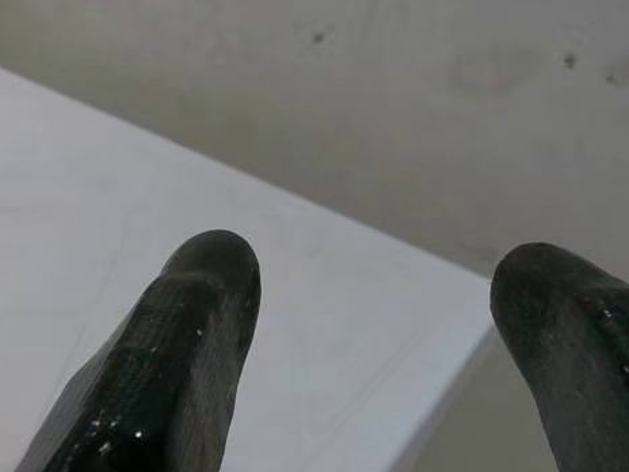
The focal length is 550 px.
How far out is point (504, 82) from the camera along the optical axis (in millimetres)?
448

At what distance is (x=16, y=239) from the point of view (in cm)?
38.0

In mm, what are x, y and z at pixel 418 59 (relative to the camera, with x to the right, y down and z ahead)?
(92, -156, 481)

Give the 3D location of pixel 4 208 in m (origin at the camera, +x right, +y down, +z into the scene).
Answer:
(-0.228, -0.021, 0.418)

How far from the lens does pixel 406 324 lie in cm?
35.2

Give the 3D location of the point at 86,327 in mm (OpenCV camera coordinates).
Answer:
(-124, 50, 308)

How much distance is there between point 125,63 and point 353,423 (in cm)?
67.2

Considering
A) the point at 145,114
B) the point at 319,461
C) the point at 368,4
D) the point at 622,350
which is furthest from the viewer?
the point at 145,114

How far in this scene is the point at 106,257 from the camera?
37.5 centimetres

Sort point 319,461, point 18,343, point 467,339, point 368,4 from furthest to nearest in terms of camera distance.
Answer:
point 368,4, point 467,339, point 18,343, point 319,461

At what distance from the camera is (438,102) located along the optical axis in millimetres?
484

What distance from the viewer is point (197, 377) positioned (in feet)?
0.218

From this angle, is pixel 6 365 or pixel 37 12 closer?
pixel 6 365

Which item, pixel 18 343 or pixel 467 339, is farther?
pixel 467 339

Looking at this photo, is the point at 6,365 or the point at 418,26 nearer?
the point at 6,365

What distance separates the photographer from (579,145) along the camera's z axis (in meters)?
0.434

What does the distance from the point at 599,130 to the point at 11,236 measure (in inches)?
17.25

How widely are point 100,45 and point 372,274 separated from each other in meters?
0.595

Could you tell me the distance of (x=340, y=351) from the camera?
0.320 metres

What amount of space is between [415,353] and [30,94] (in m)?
0.671

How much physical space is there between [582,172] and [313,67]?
0.272 meters

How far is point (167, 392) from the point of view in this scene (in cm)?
6.1

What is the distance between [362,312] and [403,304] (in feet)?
0.105
